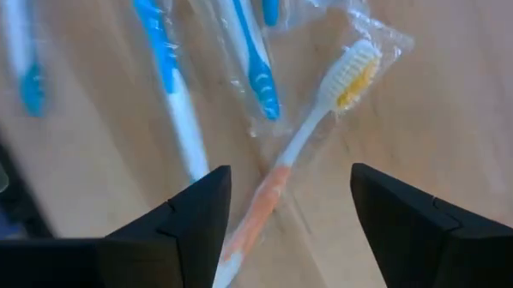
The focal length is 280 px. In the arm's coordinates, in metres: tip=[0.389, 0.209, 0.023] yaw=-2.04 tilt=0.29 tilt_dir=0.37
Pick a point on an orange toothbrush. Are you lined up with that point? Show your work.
Orange toothbrush: pixel (280, 165)
Going straight down, the gripper lands at: (304, 161)
Error right in the image: about -0.011 m
Error up in the image: about -0.002 m
Image right, in the arm's axes = (cos(yaw), sin(yaw)) = (cos(-2.04), sin(-2.04)) = (-0.452, -0.892)
Image up, in the arm's axes = (-sin(yaw), cos(yaw)) = (0.892, -0.452)
Move = error right * image right + error up * image up = -0.011 * (-0.452, -0.892) + (-0.002) * (0.892, -0.452) = (0.003, 0.011) m
Target = tip + move = (0.389, 0.209) + (0.003, 0.011) = (0.392, 0.220) m
Length of the move = sqrt(0.003^2 + 0.011^2) = 0.011 m
Lined up (within 0.02 m)? 0.011 < 0.02, so yes
